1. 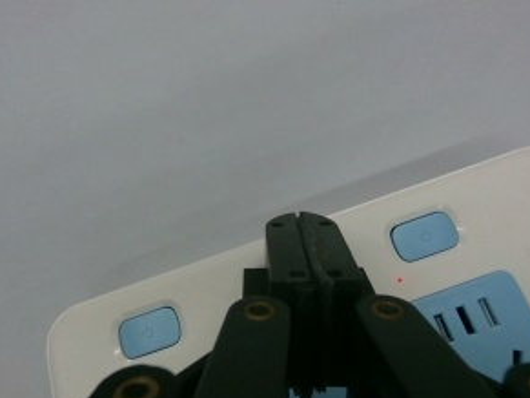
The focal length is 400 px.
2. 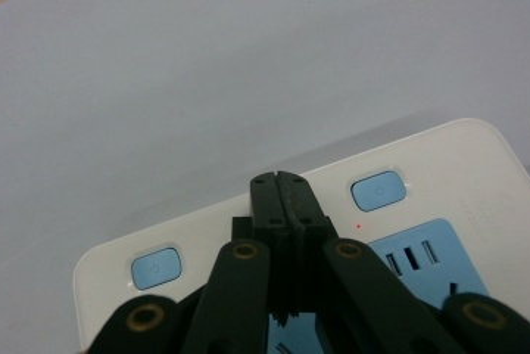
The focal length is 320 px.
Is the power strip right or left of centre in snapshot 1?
right

